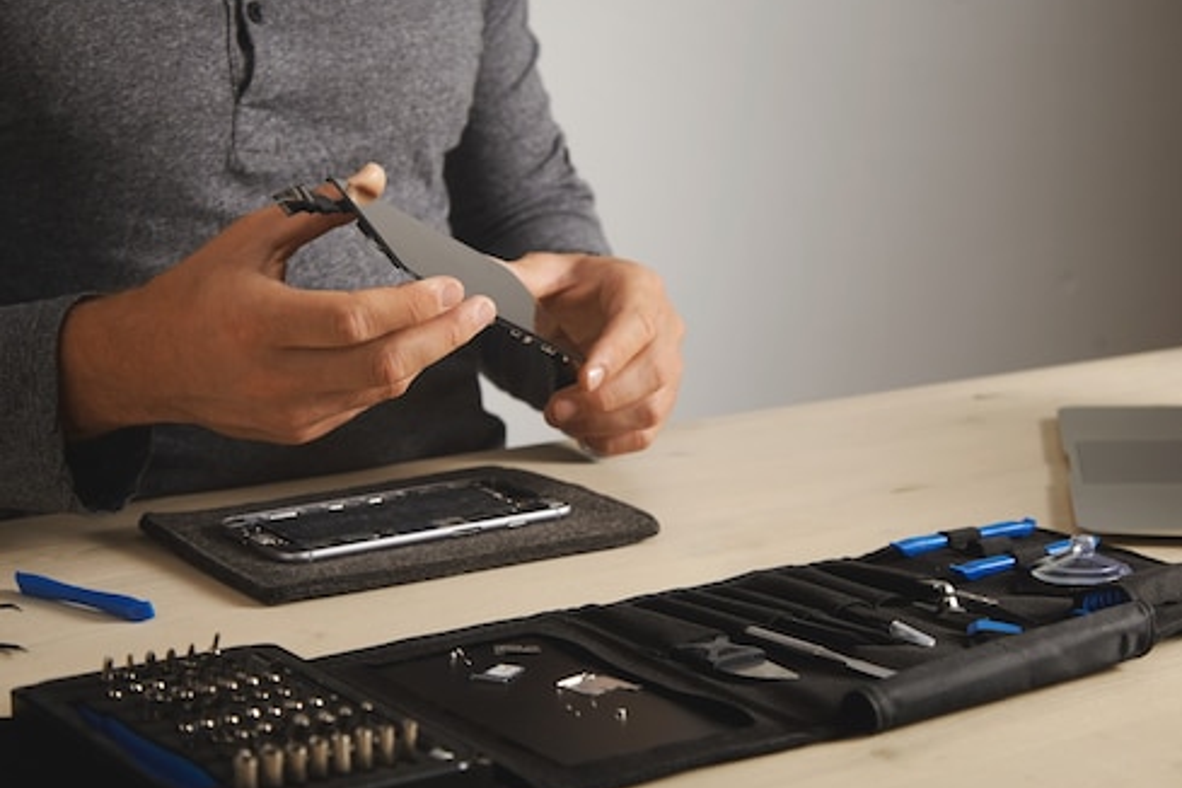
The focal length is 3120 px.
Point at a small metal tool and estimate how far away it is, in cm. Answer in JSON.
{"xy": [820, 651], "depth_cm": 110.9}
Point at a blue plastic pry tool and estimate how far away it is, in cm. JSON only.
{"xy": [83, 598], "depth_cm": 118.0}
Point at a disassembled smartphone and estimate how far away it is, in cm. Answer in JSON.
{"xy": [395, 516], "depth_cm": 127.2}
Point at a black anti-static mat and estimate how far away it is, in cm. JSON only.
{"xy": [402, 559], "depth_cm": 121.9}
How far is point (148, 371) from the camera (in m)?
1.233
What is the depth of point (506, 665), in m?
1.103
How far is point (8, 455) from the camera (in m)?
1.266
